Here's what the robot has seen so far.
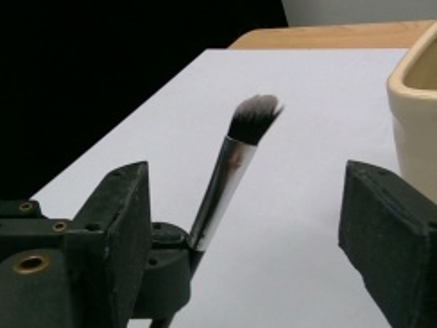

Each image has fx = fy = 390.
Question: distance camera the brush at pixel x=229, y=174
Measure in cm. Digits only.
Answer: 11.1

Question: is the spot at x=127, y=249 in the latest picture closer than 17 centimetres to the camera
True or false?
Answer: true

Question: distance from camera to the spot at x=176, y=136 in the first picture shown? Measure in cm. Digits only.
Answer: 46.5

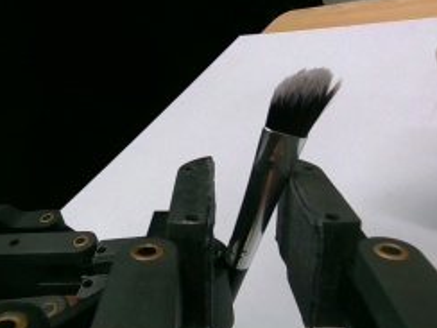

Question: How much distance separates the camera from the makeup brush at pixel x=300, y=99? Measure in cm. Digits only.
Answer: 7.5

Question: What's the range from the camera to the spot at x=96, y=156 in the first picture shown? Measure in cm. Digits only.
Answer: 51.2

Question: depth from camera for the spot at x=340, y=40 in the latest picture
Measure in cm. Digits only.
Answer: 45.4

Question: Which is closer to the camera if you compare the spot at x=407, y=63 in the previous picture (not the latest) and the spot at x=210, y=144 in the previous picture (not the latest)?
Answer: spot at x=407, y=63 in the previous picture (not the latest)

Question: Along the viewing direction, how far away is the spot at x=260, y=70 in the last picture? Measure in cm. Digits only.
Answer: 50.5

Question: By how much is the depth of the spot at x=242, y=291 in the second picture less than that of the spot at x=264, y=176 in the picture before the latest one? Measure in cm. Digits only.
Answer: 7.6

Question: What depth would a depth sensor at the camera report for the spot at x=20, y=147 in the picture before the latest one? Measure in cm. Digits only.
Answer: 114.0

